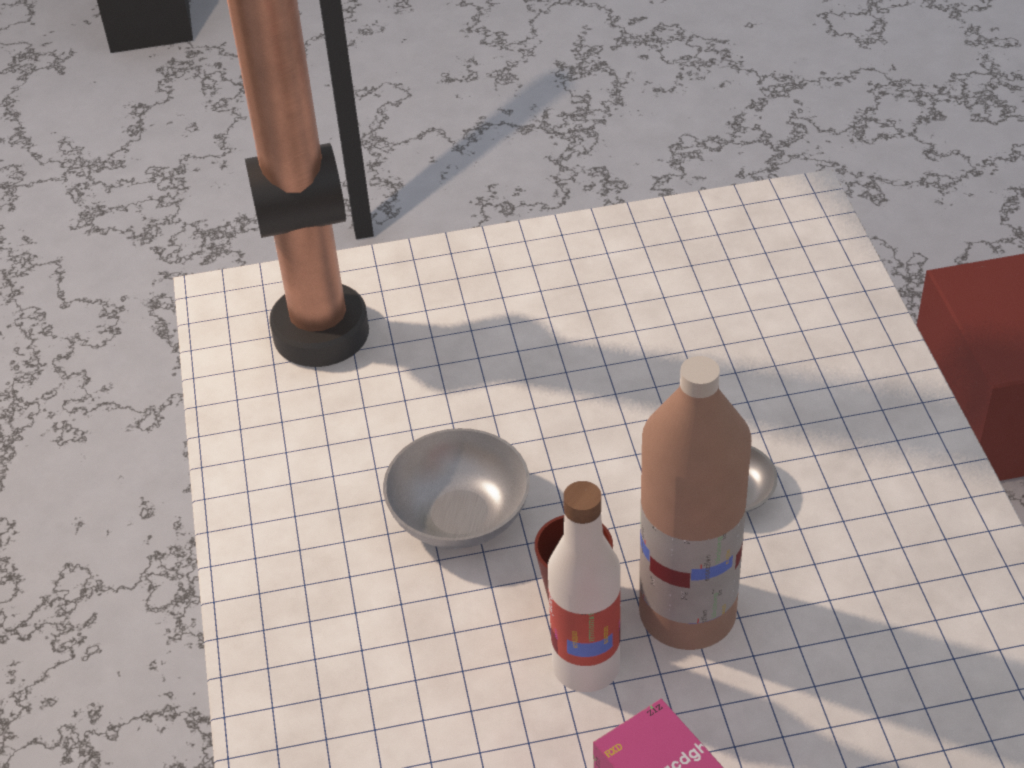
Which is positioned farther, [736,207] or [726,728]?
[736,207]

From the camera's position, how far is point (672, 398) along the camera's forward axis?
1306 millimetres

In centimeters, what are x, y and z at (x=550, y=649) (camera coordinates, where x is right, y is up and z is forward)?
(3.4, -23.7, 147.9)

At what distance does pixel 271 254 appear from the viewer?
3208 millimetres

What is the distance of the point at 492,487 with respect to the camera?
1.60 m

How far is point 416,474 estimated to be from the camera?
1.60 meters

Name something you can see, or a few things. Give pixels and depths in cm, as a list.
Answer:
- bowl (456, 487): 161.0 cm

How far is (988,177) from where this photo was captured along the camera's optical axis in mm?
3270

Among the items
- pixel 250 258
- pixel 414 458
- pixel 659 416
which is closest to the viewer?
pixel 659 416

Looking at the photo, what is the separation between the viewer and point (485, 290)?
1.81 metres

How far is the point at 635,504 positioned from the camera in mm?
1590

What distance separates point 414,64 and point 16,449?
4.181 feet

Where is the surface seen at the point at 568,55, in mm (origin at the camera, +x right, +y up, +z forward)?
(123, 717, 3619)

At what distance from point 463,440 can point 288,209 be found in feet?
0.92

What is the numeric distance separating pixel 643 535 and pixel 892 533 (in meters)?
0.28

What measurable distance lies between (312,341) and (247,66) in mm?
336

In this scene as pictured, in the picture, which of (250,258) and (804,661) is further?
(250,258)

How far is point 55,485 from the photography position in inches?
111.08
